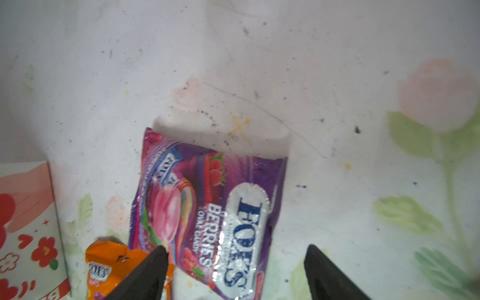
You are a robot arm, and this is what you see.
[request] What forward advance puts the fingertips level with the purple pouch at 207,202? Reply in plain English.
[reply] Approx. 4.9 cm.
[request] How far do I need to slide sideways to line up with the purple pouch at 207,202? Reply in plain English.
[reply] From here, 2.1 cm to the left.
